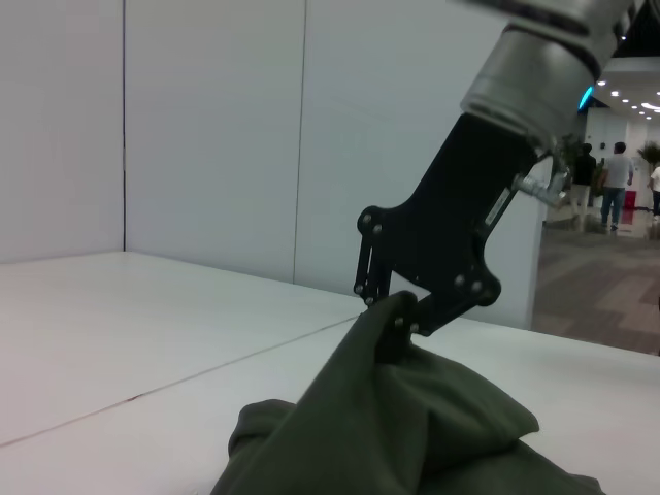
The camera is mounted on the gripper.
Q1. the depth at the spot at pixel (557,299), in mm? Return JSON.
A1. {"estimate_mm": 4251}

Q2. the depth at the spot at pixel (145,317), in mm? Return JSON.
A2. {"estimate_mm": 799}

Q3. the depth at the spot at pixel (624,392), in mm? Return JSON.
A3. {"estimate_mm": 626}

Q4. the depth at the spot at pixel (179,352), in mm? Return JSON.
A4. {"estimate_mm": 672}

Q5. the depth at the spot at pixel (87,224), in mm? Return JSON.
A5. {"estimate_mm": 1173}

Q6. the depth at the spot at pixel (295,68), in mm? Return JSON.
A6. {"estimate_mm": 1016}

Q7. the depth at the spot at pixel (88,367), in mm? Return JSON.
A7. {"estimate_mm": 611}

